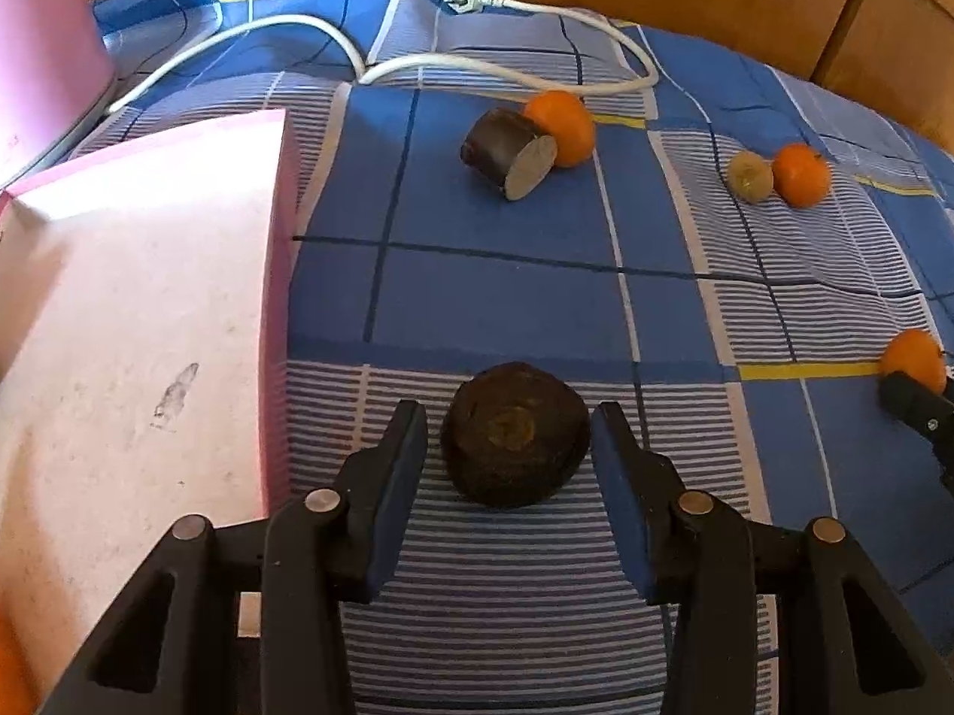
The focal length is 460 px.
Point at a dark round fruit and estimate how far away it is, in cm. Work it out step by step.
Location: (516, 426)
Opposite edges: (449, 409), (577, 467)
Size in the image = sqrt((577 - 449)^2 + (467 - 409)^2) = 141 px
Real size: about 3.7 cm
Depth = focal length * real size / size in the image = 460 * 3.7 / 141 = 12.1 cm
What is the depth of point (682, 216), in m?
0.208
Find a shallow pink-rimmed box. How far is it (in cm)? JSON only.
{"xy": [123, 284], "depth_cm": 14.0}
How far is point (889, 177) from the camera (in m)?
0.281
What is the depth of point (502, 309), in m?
0.165
